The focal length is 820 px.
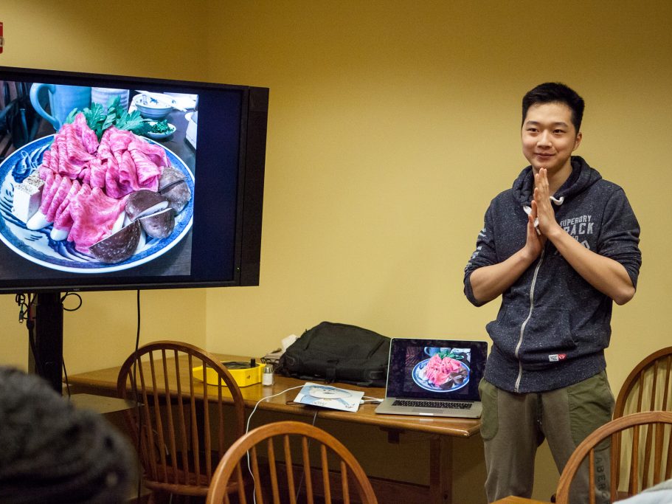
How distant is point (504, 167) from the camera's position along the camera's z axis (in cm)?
337

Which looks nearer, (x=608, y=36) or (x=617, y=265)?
(x=617, y=265)

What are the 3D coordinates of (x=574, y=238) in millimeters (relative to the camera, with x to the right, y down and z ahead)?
(662, -37, 2277)

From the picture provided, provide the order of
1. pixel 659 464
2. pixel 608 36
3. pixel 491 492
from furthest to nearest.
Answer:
pixel 608 36
pixel 491 492
pixel 659 464

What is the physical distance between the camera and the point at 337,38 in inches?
148

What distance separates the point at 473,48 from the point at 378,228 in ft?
2.88

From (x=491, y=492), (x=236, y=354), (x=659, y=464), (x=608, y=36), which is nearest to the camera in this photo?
(x=659, y=464)

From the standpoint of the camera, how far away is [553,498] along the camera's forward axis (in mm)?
3061

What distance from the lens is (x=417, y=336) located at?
11.8 ft

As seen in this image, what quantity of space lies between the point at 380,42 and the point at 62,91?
1708mm

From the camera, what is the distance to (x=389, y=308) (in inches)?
144

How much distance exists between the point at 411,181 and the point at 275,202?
74 cm

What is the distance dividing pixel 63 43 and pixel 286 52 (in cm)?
104

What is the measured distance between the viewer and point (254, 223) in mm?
2666

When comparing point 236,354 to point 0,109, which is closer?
point 0,109

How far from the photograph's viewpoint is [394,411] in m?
2.76

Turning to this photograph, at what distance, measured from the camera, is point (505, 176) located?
3370 mm

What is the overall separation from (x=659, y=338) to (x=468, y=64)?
134 centimetres

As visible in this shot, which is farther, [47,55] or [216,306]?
[216,306]

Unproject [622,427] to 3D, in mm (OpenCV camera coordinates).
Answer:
(632, 388, 1813)

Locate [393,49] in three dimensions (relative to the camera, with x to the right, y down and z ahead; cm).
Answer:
(25, -89, 361)

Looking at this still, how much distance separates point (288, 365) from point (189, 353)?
693 millimetres

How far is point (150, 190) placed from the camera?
248cm
